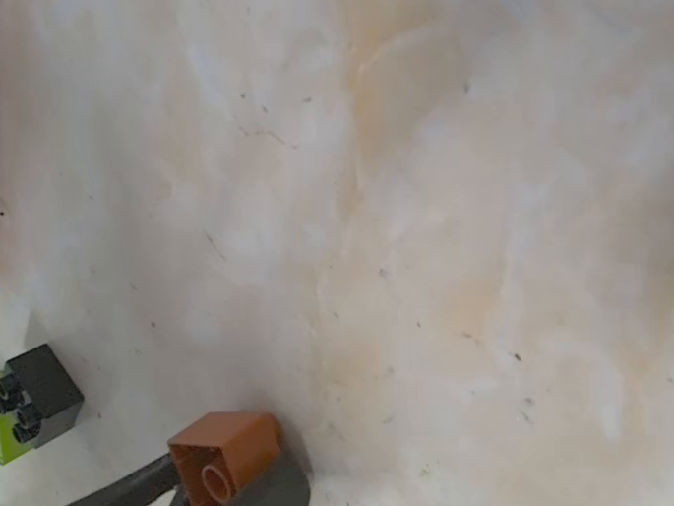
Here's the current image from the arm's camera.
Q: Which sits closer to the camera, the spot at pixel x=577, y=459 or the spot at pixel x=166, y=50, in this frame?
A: spot at pixel x=577, y=459
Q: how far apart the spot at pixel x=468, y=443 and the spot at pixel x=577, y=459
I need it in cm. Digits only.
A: 2.9
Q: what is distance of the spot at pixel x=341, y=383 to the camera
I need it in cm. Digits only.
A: 19.2
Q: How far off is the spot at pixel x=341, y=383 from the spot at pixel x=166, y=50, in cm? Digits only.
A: 10.3
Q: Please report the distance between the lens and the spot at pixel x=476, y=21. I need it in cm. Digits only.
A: 13.1
